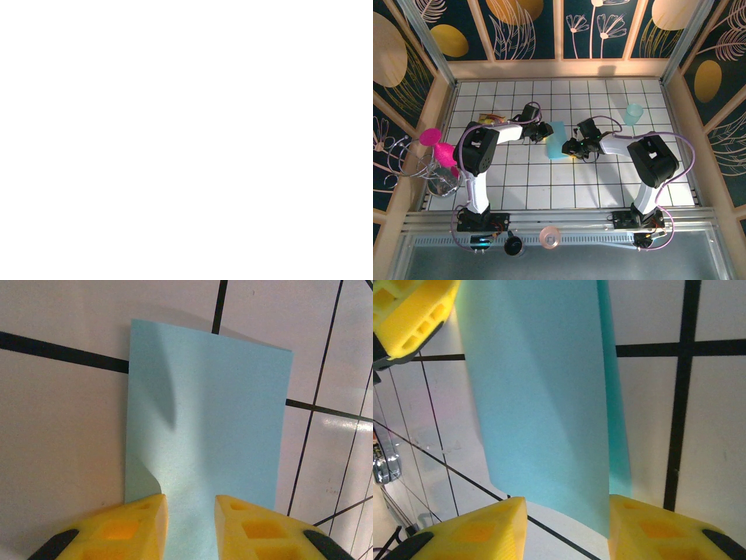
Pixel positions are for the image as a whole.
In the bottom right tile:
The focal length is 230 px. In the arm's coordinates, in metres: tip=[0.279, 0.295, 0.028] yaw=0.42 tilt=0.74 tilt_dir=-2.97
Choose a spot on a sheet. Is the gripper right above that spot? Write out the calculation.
Sheet: at (542, 396)
Spot straight below the gripper: (584, 491)
Error right in the picture ≈ -0.023 m
Error up in the picture ≈ 0.041 m
Picture right, in the arm's axes = (cos(yaw), sin(yaw)) = (cos(0.42), sin(0.42)) = (0.913, 0.408)
Picture up, in the arm's axes = (-sin(yaw), cos(yaw)) = (-0.408, 0.913)
Move = error right × picture right + error up × picture up = -0.023 × (0.913, 0.408) + 0.041 × (-0.408, 0.913) = (-0.038, 0.028) m
New position = tip + move = (0.279, 0.295) + (-0.038, 0.028) = (0.241, 0.323) m
Length of the move = √((-0.038)² + 0.028²) = 0.047 m
Lined up (within 0.02 m)? 0.047 ≥ 0.02, so no
